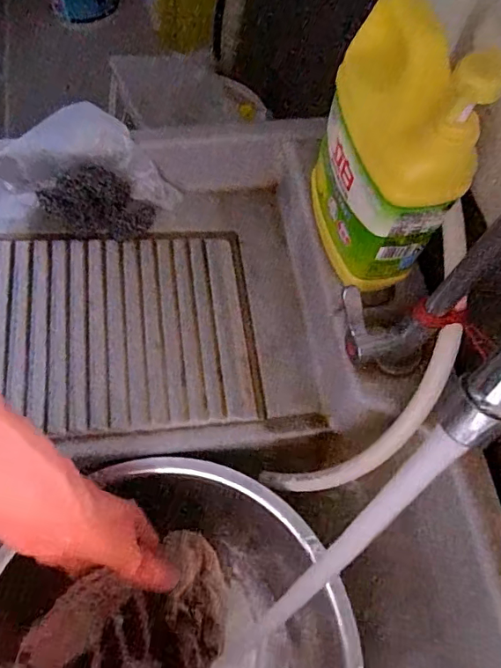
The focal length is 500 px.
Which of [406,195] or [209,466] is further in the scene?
[209,466]

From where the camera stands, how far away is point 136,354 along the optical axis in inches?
19.87

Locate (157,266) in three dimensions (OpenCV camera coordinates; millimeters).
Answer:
(-104, -76, 544)

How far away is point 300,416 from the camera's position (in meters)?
0.52

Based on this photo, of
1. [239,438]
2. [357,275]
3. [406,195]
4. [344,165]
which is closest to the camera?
[406,195]

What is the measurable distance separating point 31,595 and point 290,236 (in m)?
0.48

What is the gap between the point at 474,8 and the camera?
38.0 cm

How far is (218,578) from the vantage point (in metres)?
0.53

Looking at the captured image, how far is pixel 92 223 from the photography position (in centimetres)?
53.6

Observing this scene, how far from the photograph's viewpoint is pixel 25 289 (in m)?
0.51

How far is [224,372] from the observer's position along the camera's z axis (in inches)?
20.67

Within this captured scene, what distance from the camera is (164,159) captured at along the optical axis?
0.56 meters

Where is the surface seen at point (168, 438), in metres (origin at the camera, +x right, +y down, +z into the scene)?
(-0.080, 0.101, 0.484)

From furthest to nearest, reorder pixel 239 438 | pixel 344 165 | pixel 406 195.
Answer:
pixel 239 438 > pixel 344 165 > pixel 406 195

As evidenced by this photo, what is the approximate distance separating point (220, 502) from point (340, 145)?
0.37 metres

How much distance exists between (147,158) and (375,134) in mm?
291

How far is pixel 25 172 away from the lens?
1.781 feet

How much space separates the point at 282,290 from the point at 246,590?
1.081 ft

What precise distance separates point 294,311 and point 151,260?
17.1 cm

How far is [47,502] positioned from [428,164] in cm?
34.8

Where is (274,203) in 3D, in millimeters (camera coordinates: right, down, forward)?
(30, -165, 621)

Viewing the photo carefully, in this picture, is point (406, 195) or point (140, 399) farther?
point (140, 399)

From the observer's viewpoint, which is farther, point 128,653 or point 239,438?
point 239,438
